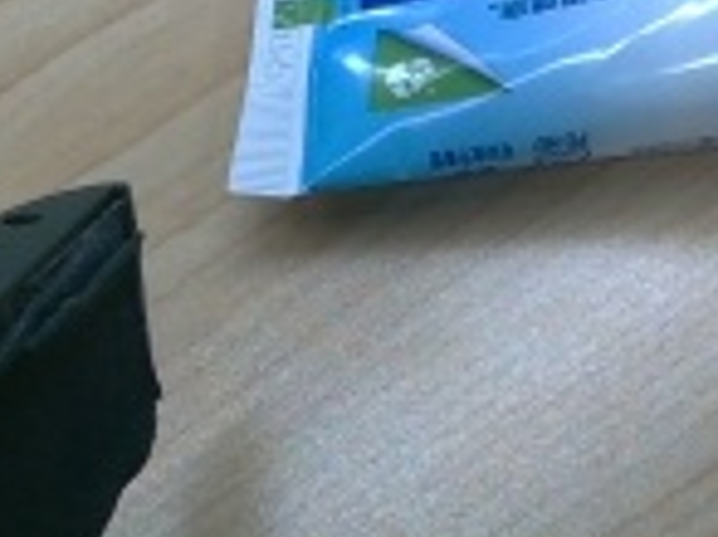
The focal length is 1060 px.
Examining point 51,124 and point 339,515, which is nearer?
point 339,515

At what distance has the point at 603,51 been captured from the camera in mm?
121

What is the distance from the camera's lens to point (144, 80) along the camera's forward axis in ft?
0.489

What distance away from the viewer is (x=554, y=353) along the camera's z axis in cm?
12.5

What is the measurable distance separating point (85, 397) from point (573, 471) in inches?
2.20

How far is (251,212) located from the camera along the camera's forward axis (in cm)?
13.8

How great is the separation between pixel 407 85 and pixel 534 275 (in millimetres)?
28

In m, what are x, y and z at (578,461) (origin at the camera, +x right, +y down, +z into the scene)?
(0.025, 0.022, 0.119)

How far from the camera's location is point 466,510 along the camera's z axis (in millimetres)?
118

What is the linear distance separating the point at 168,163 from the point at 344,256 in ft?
0.089

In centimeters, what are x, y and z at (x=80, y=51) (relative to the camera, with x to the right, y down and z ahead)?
(-3.8, -3.0, 15.2)

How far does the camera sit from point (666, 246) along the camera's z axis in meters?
0.130

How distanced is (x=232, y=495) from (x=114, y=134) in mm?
52

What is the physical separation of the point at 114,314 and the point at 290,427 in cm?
3.6

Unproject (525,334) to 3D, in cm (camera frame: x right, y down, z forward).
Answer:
(2.0, 0.8, 12.6)

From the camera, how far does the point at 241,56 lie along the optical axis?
0.149m

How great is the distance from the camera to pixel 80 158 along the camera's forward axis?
0.144 m

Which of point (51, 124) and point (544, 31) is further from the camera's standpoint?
point (51, 124)

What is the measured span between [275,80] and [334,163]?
16 millimetres

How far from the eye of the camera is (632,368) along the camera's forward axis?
123 mm
